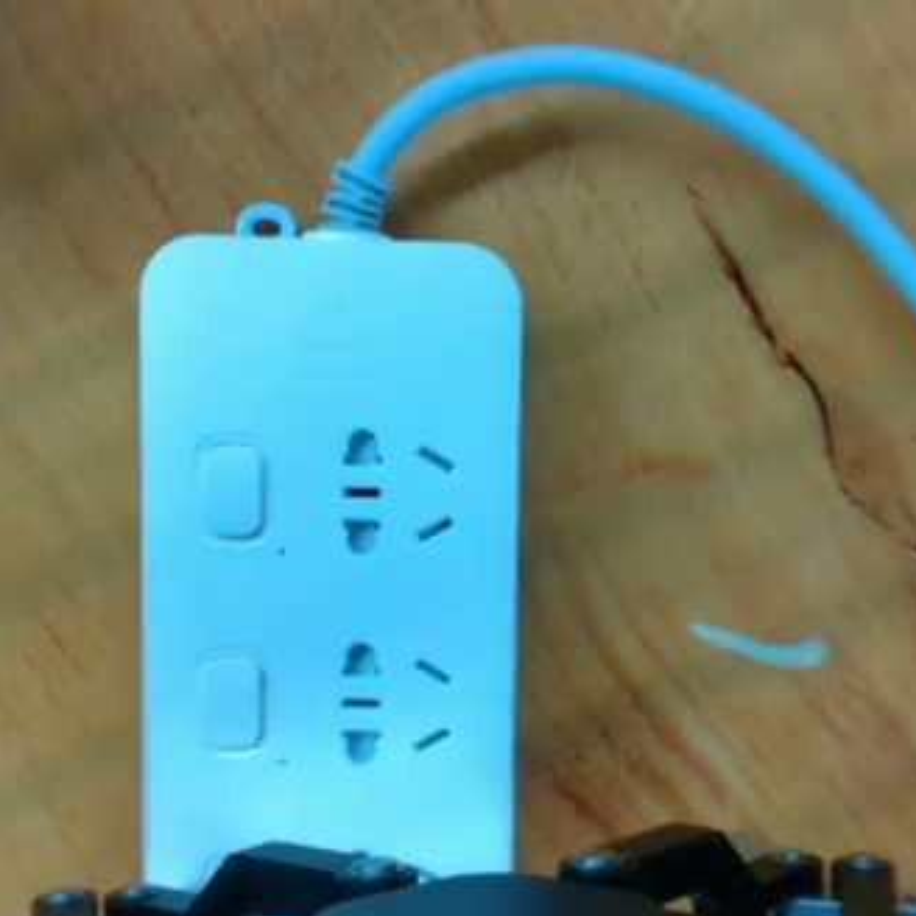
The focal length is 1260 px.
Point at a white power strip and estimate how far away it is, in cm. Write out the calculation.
Location: (328, 339)
Opposite edges: (143, 547), (515, 547)
Span in pixels = 515 - 143 = 372 px
Actual span ~ 7.3 cm
Depth = focal length * actual span / span in pixels = 1260 * 7.3 / 372 = 24.7 cm
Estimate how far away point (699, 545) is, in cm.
27.6
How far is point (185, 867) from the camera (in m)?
0.255
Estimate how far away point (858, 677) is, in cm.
27.8
